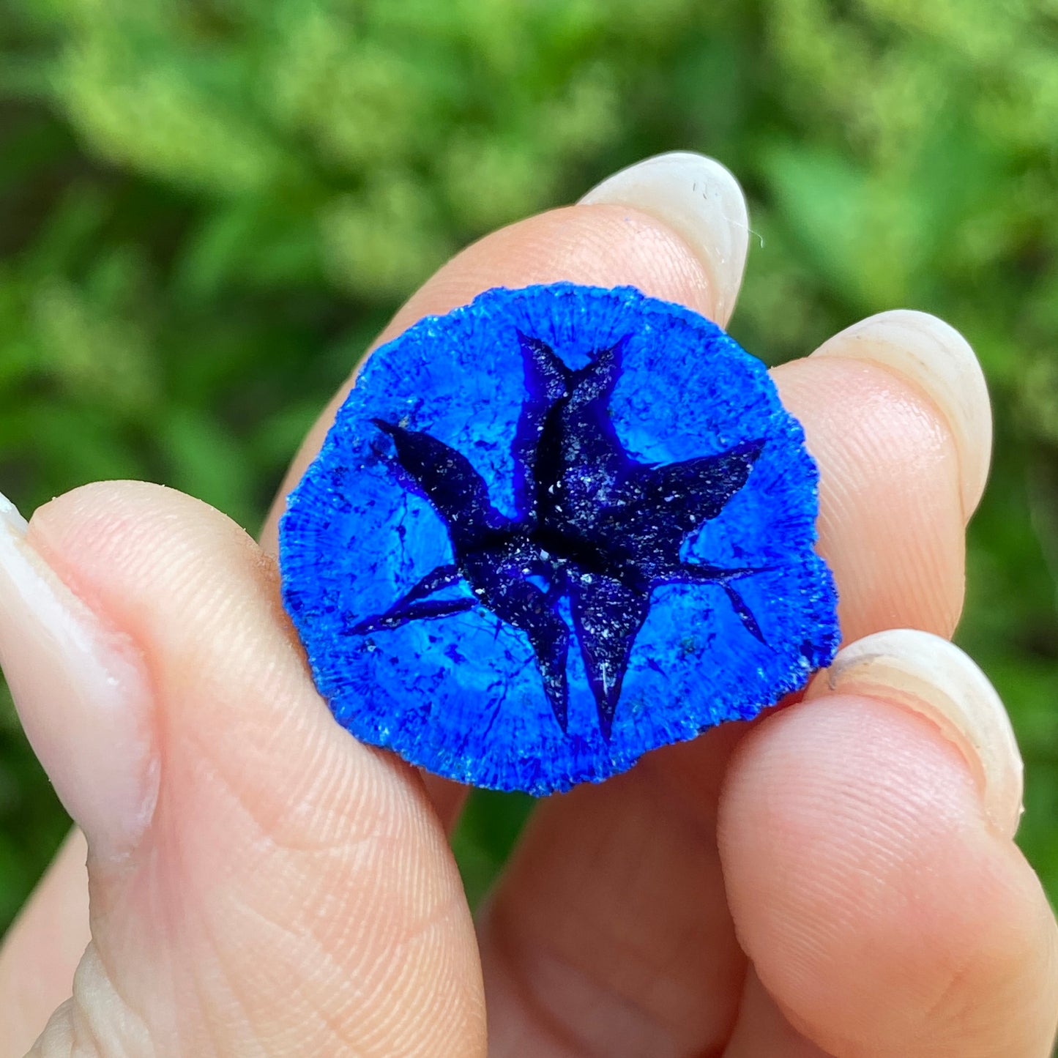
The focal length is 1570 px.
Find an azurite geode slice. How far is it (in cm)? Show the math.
Location: (554, 542)
Edge pixels: (288, 601), (813, 478)
Apparent size = √((813 - 288)² + (601 - 478)²) = 539 px
True size ≈ 2.8 cm
Distance = focal length × true size / apparent size = 1570 × 2.8 / 539 = 8.2 cm
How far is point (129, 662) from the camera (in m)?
0.07
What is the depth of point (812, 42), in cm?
12.2
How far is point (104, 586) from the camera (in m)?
0.07
